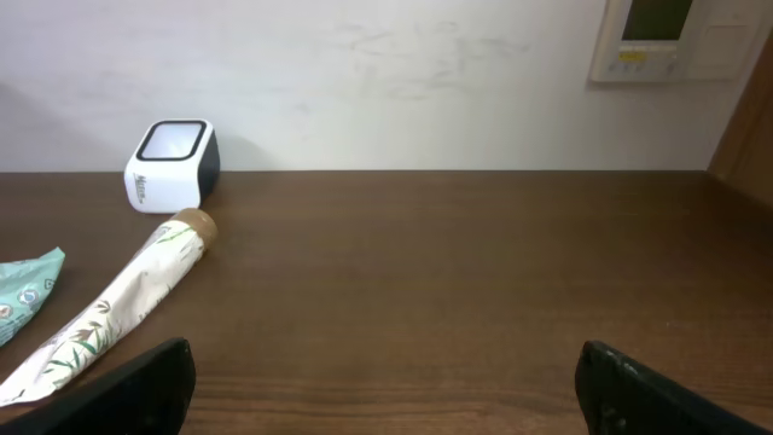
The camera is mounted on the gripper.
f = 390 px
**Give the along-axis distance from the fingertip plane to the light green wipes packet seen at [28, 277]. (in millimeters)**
207 mm

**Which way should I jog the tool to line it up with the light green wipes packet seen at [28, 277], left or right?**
left

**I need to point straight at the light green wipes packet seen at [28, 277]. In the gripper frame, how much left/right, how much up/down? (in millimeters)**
left: 306 mm and down: 115 mm

